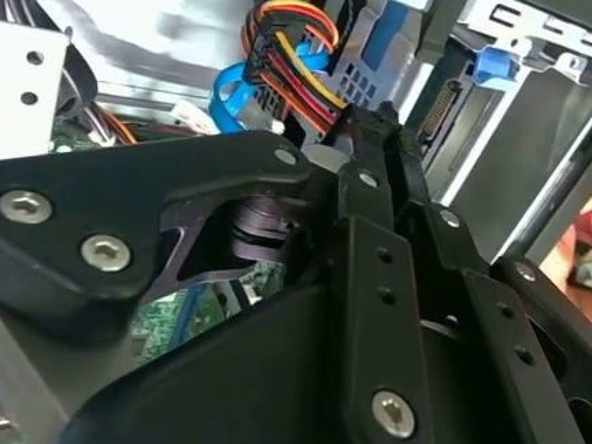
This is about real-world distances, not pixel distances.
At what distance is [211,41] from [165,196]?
0.801 ft

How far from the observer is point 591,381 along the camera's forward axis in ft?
0.316

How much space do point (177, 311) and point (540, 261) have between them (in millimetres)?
269

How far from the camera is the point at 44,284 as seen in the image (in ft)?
0.219

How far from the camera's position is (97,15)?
27.6cm

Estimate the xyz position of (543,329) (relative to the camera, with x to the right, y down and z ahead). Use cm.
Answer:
(4.9, 2.1, 10.5)

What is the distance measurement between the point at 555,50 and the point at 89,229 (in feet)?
0.601

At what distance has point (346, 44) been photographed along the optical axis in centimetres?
23.0

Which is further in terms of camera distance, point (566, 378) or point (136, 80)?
point (136, 80)

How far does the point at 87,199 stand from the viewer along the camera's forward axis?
78 mm

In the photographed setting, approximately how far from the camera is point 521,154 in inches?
9.77

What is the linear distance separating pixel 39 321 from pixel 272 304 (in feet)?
0.099

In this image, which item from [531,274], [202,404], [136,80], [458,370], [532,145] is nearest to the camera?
[202,404]

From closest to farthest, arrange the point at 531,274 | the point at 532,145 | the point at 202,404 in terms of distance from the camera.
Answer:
the point at 202,404 → the point at 531,274 → the point at 532,145

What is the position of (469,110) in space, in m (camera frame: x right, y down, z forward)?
(0.065, -0.042, 0.198)

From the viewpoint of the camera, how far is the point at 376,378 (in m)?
0.067

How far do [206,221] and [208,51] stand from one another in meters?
0.226

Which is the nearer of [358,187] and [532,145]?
[358,187]

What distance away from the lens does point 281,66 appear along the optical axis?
17.4cm

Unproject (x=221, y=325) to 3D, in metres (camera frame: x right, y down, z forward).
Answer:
(-0.010, 0.014, 0.076)

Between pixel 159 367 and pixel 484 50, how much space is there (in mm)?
157

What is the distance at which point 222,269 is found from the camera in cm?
11.0

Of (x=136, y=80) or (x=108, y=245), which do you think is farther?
(x=136, y=80)
